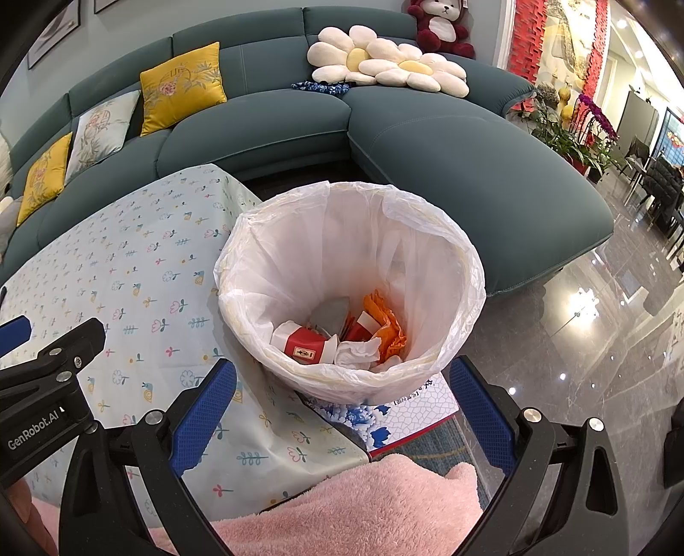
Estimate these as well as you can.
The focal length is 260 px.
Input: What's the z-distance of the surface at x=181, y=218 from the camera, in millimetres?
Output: 327 millimetres
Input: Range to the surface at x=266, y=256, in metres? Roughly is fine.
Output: 0.31 metres
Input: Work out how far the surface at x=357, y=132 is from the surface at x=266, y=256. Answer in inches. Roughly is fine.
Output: 25 inches
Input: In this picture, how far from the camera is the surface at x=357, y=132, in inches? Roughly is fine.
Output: 29 inches
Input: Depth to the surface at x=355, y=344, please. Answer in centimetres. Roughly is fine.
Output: 35 centimetres
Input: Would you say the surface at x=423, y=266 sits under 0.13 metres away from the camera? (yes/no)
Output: no
